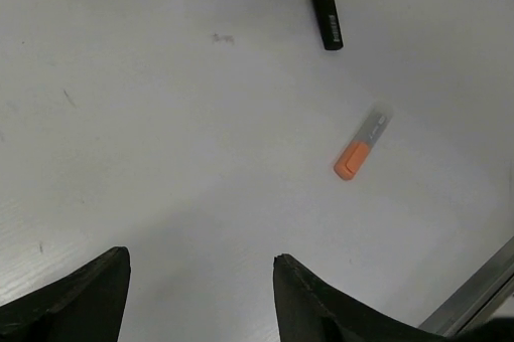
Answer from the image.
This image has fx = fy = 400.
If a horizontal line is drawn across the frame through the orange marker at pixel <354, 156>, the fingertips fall below it.
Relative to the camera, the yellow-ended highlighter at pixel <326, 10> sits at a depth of 462 millimeters.
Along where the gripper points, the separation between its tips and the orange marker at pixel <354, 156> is 249 millimeters.
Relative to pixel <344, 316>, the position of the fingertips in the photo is higher.
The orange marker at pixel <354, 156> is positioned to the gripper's right.
